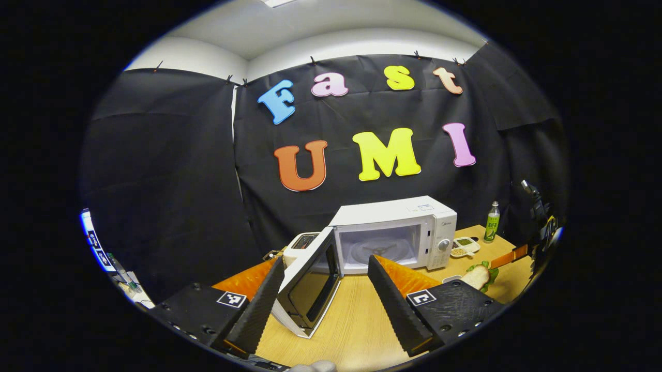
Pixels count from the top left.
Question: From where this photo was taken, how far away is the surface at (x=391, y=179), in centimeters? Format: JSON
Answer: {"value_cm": 87.1}

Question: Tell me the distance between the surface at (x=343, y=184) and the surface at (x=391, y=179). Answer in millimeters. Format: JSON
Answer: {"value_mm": 272}

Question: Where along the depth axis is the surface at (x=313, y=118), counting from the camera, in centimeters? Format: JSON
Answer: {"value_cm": 90.9}

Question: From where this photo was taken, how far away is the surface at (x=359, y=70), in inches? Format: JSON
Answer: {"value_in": 32.7}

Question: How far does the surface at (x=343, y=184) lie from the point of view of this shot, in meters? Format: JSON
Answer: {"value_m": 0.907}

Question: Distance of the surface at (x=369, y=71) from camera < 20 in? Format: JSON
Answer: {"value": false}

